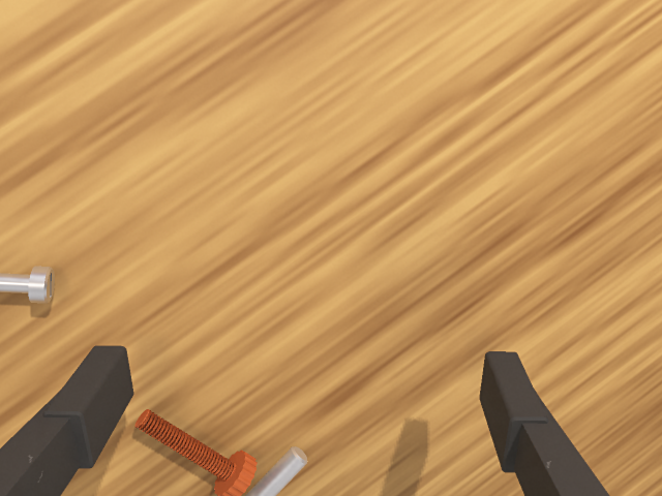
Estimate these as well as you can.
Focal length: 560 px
farther target (the spot at (250,188), the spot at (602,375)):
The spot at (602,375)
range to the spot at (488,213):
17.8 cm
distance camera to the spot at (204,259):
16.3 cm
distance between the spot at (572,174) and the spot at (635,33):
4.7 cm
